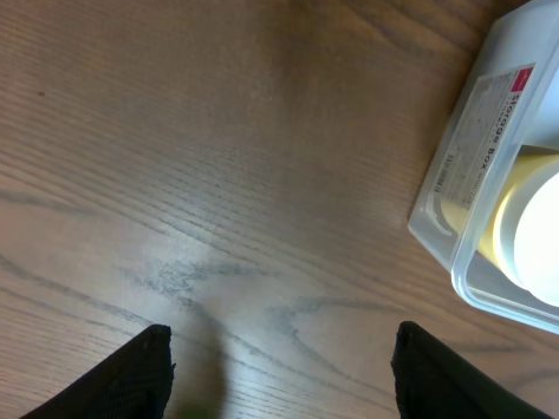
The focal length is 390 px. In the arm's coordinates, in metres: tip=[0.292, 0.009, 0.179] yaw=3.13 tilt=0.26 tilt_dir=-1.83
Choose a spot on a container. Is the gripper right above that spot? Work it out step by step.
Container: at (527, 78)
Going straight down, the gripper lands at: (256, 199)
Error right in the image ≈ 0.133 m
Error up in the image ≈ 0.079 m
Image right, in the arm's axes = (cos(yaw), sin(yaw)) = (cos(3.13), sin(3.13)) = (-1.000, 0.012)
Image up, in the arm's axes = (-sin(yaw), cos(yaw)) = (-0.012, -1.000)
Move = error right × image right + error up × image up = 0.133 × (-1.000, 0.012) + 0.079 × (-0.012, -1.000) = (-0.134, -0.077) m
Target = tip + move = (0.292, 0.009) + (-0.134, -0.077) = (0.158, -0.068) m
Distance to move = √((-0.134)² + (-0.077)²) = 0.155 m
Lined up (within 0.02 m)? 0.155 ≥ 0.02, so no
